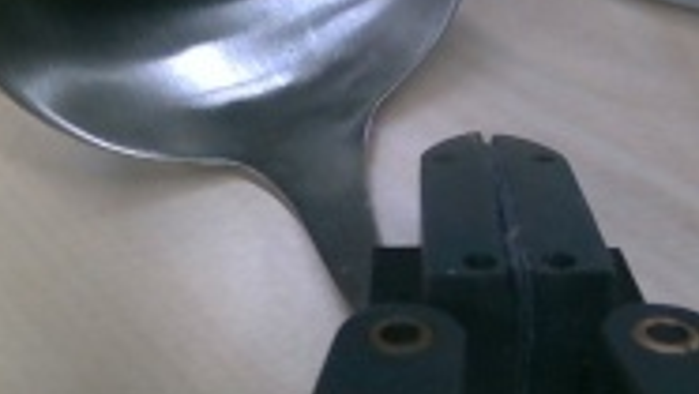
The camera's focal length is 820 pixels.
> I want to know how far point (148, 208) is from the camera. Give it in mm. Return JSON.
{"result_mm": 122}
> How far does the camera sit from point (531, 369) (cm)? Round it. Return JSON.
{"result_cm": 8}
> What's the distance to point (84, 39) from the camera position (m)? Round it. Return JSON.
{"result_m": 0.10}
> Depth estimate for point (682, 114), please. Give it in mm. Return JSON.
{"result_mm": 117}
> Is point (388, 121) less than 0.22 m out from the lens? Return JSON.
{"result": true}
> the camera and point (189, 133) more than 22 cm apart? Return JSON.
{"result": false}
